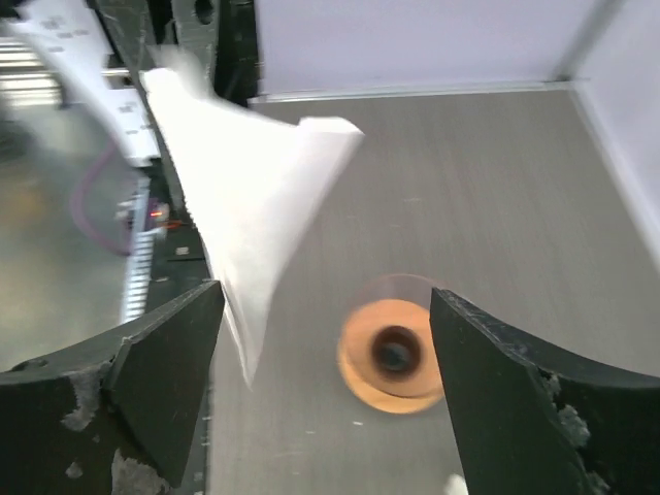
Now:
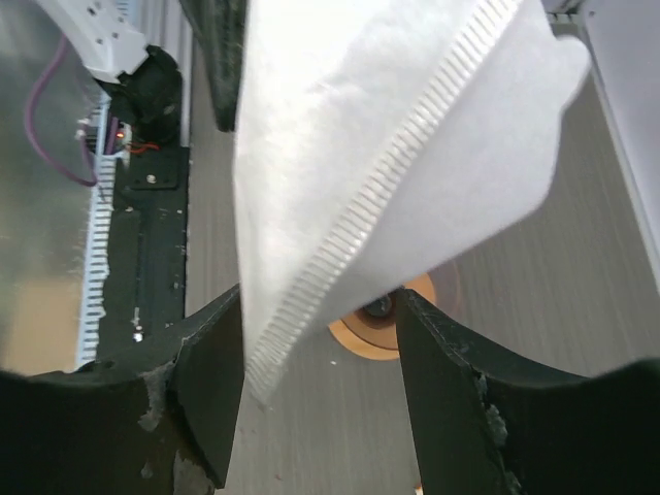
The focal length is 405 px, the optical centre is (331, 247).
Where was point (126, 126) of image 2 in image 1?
[163, 205]
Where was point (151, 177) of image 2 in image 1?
[184, 249]
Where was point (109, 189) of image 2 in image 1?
[147, 261]
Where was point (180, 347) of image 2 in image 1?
on the gripper
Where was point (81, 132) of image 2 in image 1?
[120, 214]
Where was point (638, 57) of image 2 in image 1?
[633, 110]
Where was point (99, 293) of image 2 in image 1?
hidden
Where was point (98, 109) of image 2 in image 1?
[138, 192]
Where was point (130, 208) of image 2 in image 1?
[165, 278]
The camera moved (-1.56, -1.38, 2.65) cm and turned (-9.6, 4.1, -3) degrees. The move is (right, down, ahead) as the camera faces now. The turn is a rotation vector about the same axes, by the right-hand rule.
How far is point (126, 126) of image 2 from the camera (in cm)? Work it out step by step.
Match in image 1: (163, 205)
Lens distortion: small
With the camera's turn undone = (163, 205) rotated by (9.6, -4.1, 3) degrees = (126, 122)
Disparity in y = 122 - 126 = -4 px, too small to triangulate
Depth ≈ 59.4 cm
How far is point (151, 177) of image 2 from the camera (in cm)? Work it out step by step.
Match in image 1: (184, 249)
Lens distortion: small
With the camera's turn undone = (184, 249) rotated by (9.6, -4.1, 3) degrees = (150, 171)
Disparity in y = 171 - 177 = -6 px, too small to triangulate
Depth ≈ 57.1 cm
